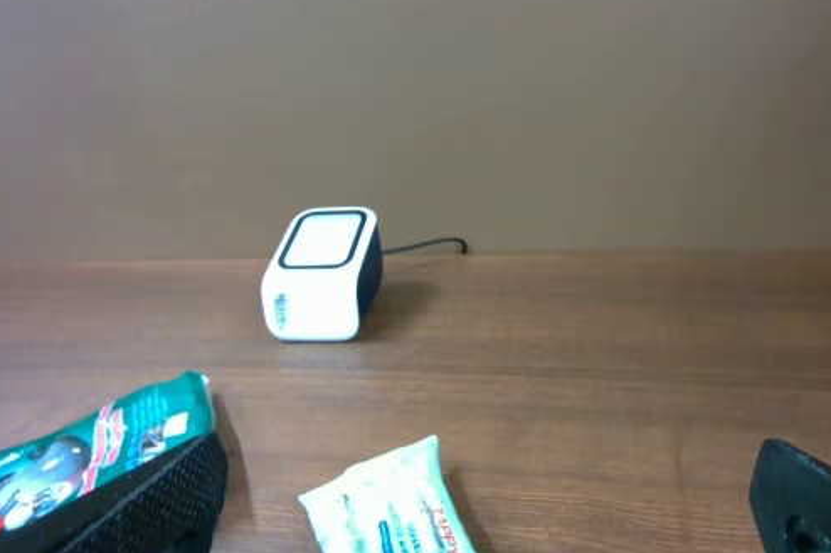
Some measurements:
Query: Which of the scanner at (318, 278) or the wipes pack at (391, 510) could a straight wire from the camera reach using the shorter length?
Result: the wipes pack
Query: Are both of these false from the camera's view: 'the wipes pack at (391, 510) is left of the gripper' and 'the gripper is right of the wipes pack at (391, 510)'?
Result: no
